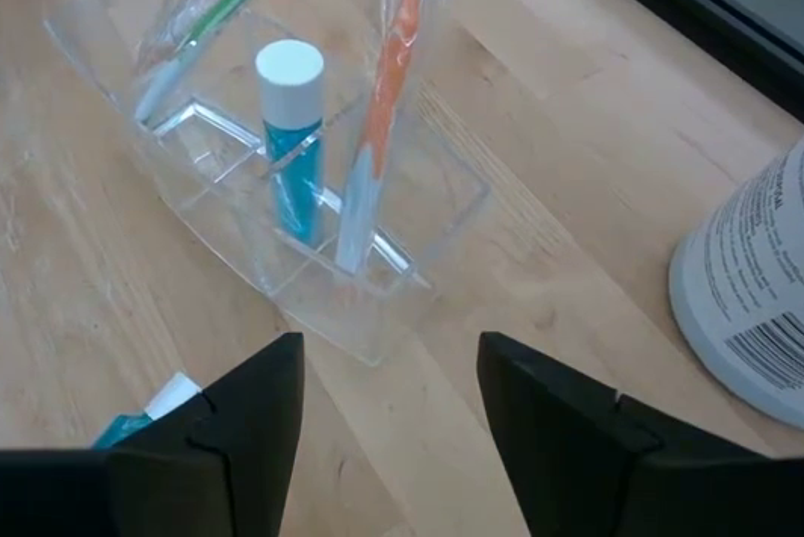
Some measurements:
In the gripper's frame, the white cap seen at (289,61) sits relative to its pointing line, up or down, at 6.2 cm up.
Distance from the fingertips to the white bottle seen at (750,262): 15.2 cm.
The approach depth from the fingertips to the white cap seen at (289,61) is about 7.5 cm.
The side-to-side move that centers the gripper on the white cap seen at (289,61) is 2.8 cm left.
